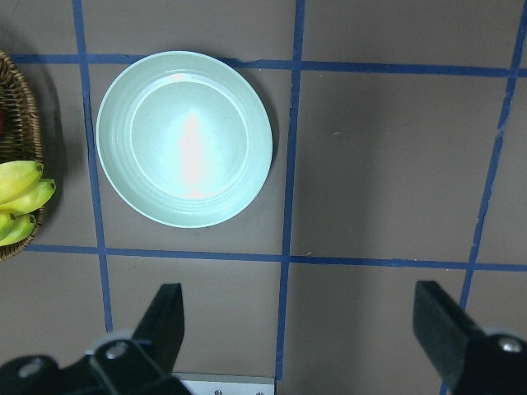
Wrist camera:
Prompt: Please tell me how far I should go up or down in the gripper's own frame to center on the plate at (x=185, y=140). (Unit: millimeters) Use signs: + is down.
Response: -42

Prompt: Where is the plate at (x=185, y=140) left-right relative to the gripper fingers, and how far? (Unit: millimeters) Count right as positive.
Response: -116

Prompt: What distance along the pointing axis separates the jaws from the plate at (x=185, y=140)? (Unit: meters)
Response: 0.299

